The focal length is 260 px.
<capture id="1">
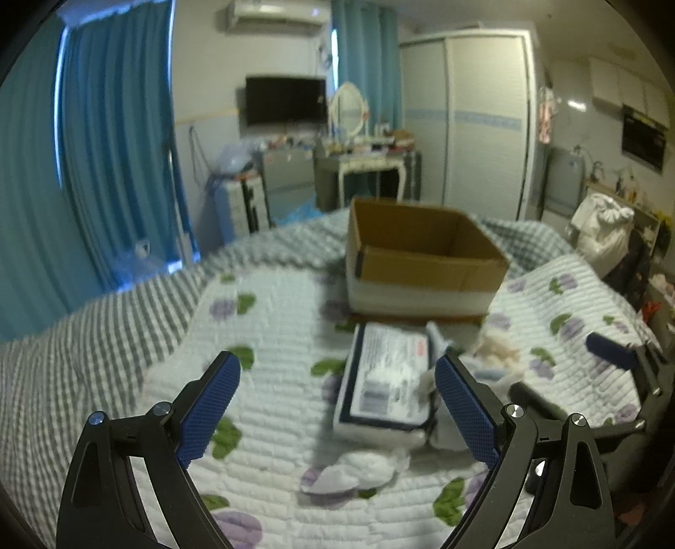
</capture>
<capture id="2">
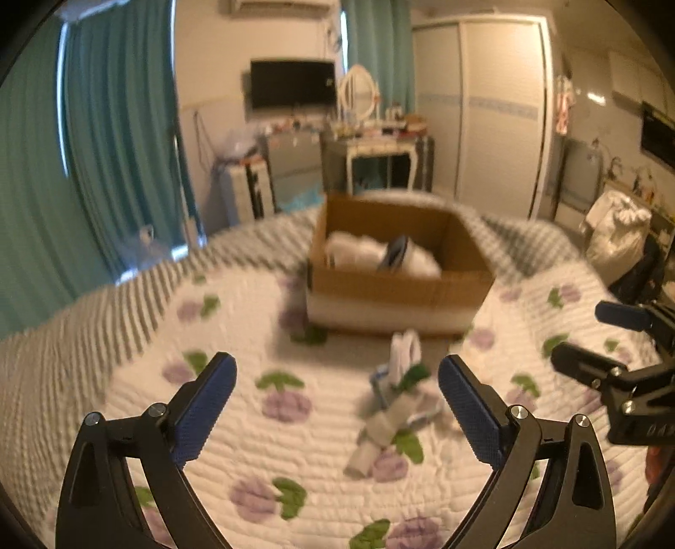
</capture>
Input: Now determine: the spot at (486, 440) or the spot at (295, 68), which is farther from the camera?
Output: The spot at (295, 68).
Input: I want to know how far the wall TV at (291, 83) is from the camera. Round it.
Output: 5 feet.
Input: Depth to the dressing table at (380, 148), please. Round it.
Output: 6 feet.
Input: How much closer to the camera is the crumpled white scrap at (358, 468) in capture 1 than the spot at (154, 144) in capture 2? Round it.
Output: 4 feet.
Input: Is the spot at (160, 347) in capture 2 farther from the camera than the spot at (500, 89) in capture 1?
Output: No.
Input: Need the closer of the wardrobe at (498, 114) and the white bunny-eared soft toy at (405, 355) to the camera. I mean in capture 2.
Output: The white bunny-eared soft toy.
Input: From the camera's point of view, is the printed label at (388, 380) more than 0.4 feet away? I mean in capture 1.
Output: Yes.
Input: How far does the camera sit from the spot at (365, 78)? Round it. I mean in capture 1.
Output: 6 feet.
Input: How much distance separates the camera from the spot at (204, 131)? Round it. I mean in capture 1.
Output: 5 feet.
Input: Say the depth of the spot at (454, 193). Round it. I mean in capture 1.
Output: 8 feet.
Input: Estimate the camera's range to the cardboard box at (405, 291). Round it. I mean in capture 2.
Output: 1 foot.
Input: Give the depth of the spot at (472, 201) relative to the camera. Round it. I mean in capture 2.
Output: 7 feet.
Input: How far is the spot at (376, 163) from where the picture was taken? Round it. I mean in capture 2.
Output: 8 feet.
